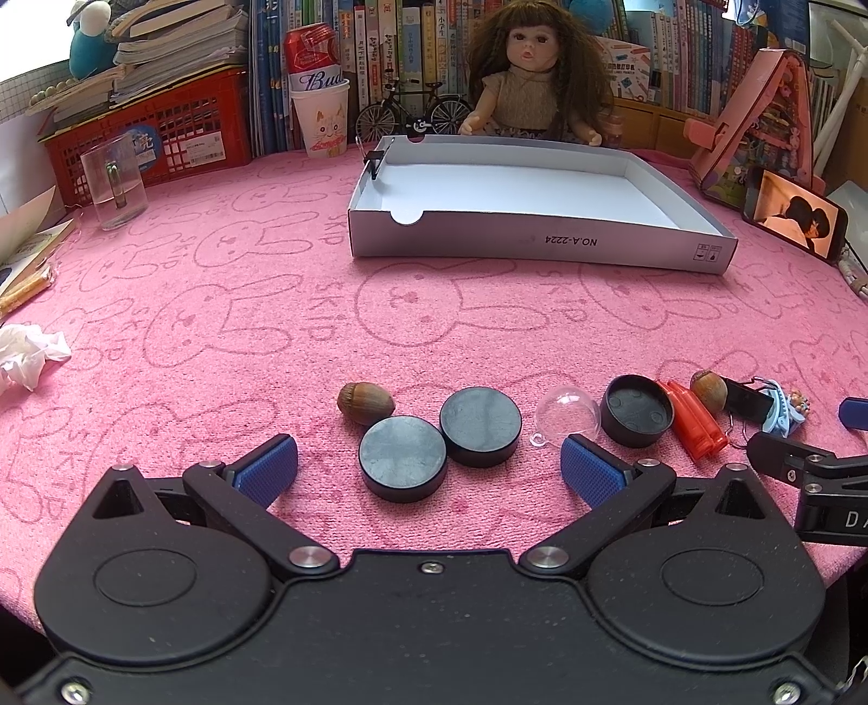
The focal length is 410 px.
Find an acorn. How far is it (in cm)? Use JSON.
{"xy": [365, 403], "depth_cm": 16.0}
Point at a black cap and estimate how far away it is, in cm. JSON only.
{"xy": [638, 410], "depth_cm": 16.2}
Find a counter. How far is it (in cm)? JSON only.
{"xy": [227, 303], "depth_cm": 23.5}
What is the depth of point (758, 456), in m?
0.136
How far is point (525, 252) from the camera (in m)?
0.265
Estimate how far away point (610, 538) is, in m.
0.064
